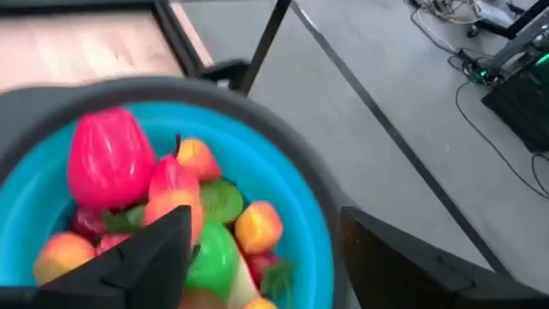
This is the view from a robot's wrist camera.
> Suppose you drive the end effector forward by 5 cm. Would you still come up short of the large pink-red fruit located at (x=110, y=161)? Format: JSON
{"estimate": true}
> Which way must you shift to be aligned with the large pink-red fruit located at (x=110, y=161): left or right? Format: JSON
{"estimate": "left"}
